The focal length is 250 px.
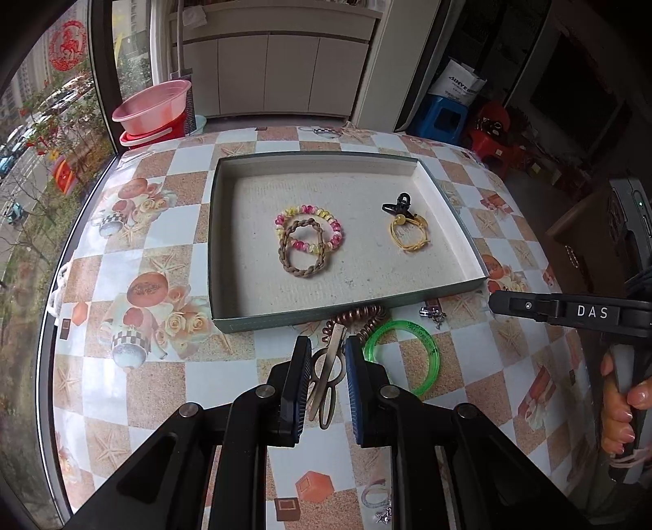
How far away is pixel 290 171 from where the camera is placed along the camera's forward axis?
0.32m

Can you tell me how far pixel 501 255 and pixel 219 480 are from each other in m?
0.42

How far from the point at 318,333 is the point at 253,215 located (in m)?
0.15

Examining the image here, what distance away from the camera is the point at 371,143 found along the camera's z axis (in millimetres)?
387

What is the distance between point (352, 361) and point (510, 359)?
10.57 inches

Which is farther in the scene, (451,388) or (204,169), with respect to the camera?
(204,169)

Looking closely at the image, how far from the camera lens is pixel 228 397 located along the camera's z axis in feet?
0.59

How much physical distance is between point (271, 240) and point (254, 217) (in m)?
0.04

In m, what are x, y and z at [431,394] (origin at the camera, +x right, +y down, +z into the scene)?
(0.099, 0.111, 0.211)

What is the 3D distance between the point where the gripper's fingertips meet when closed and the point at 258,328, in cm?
10.3

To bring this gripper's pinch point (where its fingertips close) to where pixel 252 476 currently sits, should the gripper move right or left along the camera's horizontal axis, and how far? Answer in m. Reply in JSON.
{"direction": "left", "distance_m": 0.017}

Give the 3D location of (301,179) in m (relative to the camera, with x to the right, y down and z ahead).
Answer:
(-0.036, -0.131, 0.314)

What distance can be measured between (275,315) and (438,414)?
0.480ft

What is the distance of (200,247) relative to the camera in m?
0.24

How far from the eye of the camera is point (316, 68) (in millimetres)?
1103

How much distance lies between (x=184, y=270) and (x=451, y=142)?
6.380ft

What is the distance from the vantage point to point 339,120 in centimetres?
150.1

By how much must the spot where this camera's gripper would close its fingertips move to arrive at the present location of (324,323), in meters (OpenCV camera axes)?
(-0.004, 0.006, 0.099)

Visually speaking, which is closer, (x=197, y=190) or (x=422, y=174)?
(x=197, y=190)

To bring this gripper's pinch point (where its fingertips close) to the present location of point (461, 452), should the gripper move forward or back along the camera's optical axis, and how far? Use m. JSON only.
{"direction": "back", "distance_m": 0.081}

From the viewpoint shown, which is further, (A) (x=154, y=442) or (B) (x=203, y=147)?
(B) (x=203, y=147)

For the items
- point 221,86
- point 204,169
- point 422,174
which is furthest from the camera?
point 221,86

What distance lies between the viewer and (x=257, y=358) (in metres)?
0.20

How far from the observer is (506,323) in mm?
266

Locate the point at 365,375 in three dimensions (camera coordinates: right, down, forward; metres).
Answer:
(0.013, 0.035, 0.086)

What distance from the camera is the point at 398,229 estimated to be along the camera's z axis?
11.67 inches

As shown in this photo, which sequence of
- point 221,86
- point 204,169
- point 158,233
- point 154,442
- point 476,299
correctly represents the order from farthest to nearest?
point 221,86 > point 204,169 > point 476,299 > point 158,233 > point 154,442
